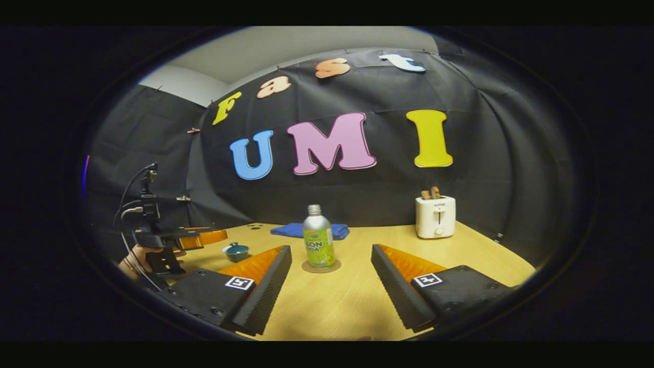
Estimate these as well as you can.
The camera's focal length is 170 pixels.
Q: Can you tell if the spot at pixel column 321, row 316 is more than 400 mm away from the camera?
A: no
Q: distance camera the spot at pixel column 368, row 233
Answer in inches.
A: 24.5 in, roughly.
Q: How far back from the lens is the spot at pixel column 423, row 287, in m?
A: Estimated at 0.061 m.
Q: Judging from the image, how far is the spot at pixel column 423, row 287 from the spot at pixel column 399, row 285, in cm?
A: Roughly 1.5 cm.
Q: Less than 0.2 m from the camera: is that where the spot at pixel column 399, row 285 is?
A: yes
